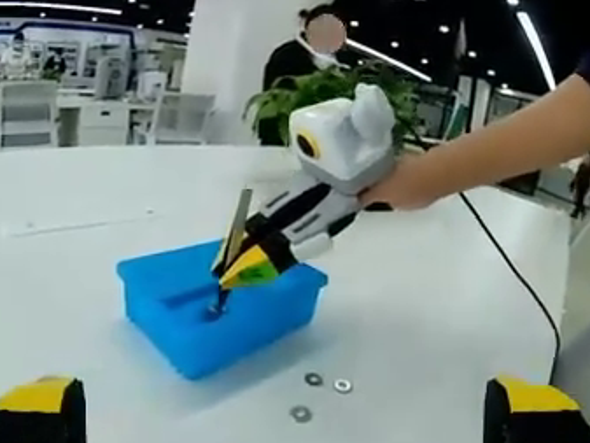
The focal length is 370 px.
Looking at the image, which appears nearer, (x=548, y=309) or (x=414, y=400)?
(x=414, y=400)

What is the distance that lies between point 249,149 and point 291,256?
1083mm

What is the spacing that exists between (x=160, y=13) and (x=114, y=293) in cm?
614.0

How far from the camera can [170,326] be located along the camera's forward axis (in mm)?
243

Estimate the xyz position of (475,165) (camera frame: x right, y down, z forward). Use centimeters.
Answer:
(15.9, -4.9, 29.5)

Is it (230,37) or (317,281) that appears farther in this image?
(230,37)

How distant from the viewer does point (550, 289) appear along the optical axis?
1.783 feet

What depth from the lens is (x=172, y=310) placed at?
1.084 feet

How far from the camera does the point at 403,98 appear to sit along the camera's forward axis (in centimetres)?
79.9

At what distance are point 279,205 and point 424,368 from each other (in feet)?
0.677

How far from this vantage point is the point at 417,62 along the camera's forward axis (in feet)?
16.853

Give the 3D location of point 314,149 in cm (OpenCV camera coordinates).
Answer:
(1.5, -5.6, 28.7)

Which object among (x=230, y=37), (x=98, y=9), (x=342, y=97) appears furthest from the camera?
(x=98, y=9)

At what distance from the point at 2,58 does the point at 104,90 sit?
2808 millimetres

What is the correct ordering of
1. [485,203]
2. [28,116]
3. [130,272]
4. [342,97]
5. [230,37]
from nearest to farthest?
1. [130,272]
2. [342,97]
3. [485,203]
4. [28,116]
5. [230,37]

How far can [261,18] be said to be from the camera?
3.137 meters

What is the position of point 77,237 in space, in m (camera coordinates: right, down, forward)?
(-0.289, 0.022, 0.433)

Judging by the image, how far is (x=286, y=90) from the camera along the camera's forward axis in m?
0.872

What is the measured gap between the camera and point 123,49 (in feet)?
16.471

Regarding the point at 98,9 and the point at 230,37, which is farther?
the point at 98,9

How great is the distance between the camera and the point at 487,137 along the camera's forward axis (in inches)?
11.39

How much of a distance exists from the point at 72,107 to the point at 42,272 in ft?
8.091

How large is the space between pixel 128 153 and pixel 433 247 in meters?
0.831
